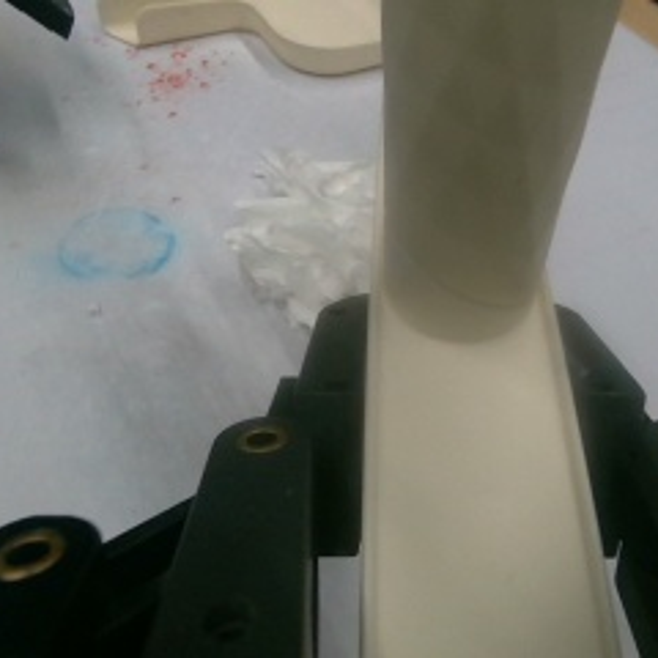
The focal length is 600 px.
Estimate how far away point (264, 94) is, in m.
0.342
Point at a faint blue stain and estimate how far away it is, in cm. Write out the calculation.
Pixel: (116, 245)
Edge pixels: (61, 244), (174, 244)
Span in pixels = 174 - 61 = 113 px
True span ~ 4.8 cm
Distance = focal length * true span / span in pixels = 600 * 4.8 / 113 = 25.5 cm
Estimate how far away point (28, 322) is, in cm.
23.3
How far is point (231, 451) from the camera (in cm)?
7.1
